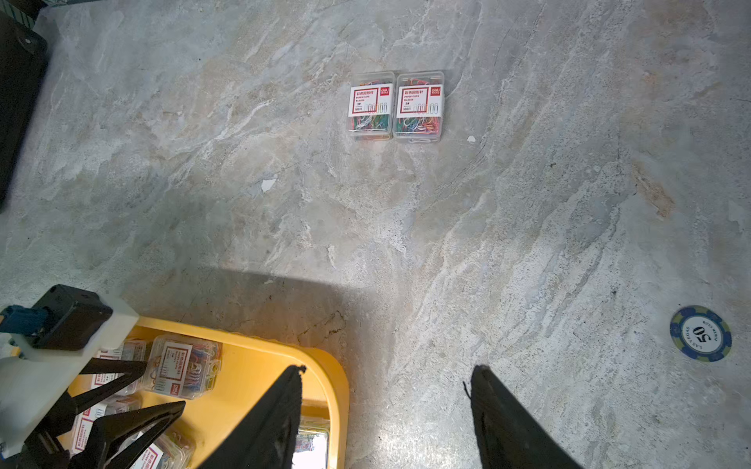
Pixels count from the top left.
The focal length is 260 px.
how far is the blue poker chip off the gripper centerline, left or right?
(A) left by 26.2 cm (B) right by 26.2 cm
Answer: B
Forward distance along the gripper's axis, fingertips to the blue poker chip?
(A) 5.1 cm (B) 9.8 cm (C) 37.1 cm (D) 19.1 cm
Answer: B
